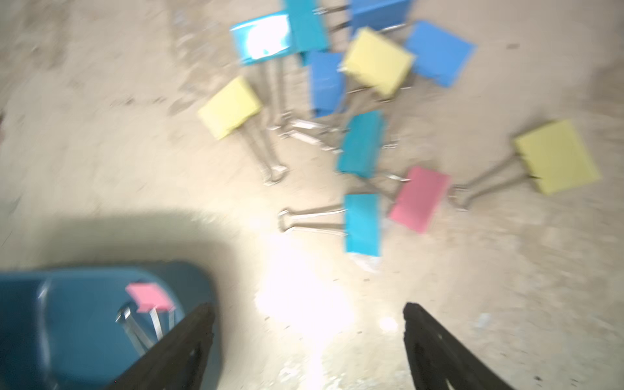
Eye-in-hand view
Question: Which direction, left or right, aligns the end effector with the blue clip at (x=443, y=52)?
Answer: Looks like right.

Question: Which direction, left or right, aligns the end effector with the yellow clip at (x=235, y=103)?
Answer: Looks like left.

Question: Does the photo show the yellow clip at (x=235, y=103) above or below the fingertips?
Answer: In the photo, the yellow clip at (x=235, y=103) is above the fingertips.

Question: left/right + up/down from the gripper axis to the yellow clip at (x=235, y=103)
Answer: The gripper should go 7.3 cm left and 6.6 cm up.

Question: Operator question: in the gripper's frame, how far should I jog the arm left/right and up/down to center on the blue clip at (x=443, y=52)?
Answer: Aligning the claw with the blue clip at (x=443, y=52) in the end effector's frame takes 11.5 cm right and 10.6 cm up.

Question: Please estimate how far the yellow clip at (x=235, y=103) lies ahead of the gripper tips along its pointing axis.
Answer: Around 16.4 cm forward.

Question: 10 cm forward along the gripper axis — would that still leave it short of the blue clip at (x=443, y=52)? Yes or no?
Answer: yes

